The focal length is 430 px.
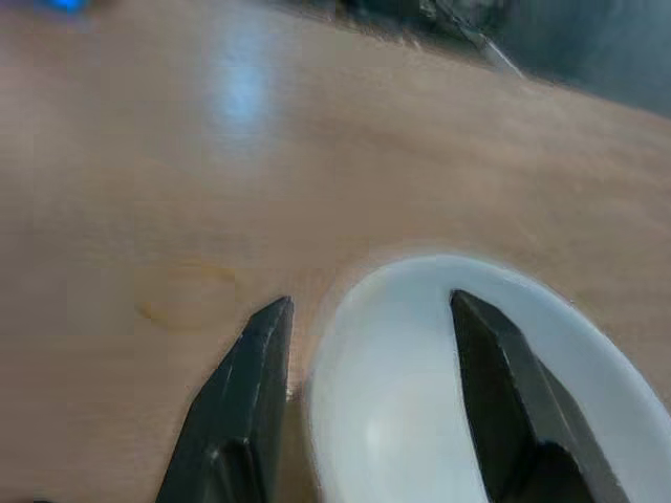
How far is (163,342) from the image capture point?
0.505 feet

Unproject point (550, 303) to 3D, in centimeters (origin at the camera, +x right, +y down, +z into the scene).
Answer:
(8.5, 2.1, 17.0)

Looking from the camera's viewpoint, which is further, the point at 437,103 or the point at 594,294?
the point at 437,103

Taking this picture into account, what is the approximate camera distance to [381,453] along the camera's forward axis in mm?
128

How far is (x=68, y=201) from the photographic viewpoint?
0.18m

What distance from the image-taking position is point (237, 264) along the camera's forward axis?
0.19 meters

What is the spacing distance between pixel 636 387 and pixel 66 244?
0.22m

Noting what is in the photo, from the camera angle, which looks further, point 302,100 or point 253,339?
point 302,100

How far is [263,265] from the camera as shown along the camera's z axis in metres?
0.19

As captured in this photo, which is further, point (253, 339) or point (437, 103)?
point (437, 103)

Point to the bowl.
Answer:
(404, 398)

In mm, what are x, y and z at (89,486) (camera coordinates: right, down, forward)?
(-69, 65, 117)

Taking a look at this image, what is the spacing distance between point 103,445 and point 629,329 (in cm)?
28.7

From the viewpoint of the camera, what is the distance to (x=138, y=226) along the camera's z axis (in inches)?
7.17

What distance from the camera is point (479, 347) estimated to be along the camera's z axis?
0.09 metres

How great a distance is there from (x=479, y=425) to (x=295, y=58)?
338mm

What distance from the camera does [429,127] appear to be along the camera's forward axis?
0.35 meters

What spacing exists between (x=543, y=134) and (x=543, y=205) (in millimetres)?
143
